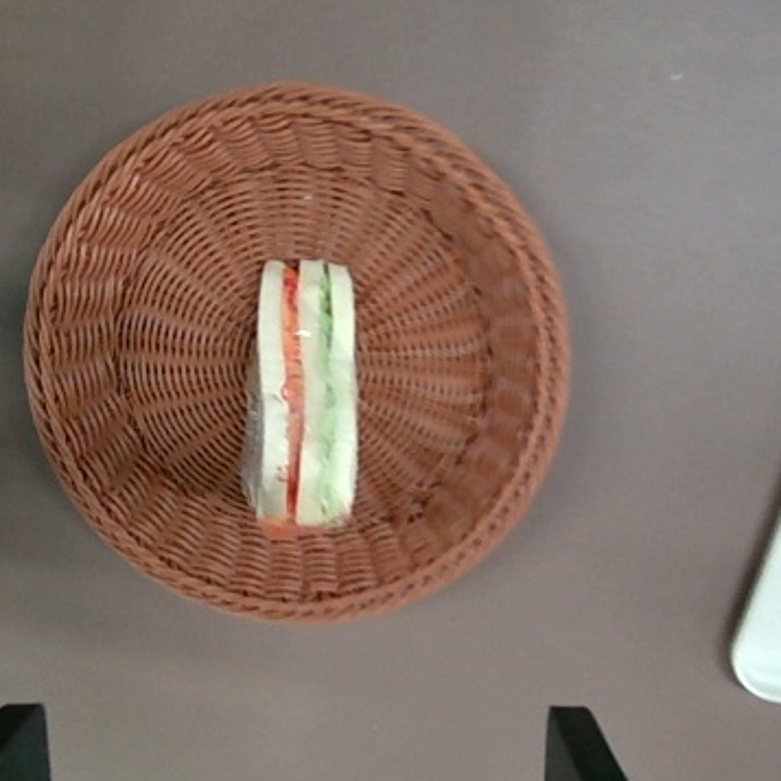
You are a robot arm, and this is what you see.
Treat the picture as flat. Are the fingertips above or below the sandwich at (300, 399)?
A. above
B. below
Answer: B. below
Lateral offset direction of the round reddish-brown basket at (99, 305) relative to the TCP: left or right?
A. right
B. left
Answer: B. left
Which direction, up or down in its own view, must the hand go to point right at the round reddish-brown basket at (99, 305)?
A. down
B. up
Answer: B. up
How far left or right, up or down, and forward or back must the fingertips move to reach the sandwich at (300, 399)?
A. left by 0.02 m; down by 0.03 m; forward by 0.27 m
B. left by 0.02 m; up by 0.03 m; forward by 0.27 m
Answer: B. left by 0.02 m; up by 0.03 m; forward by 0.27 m
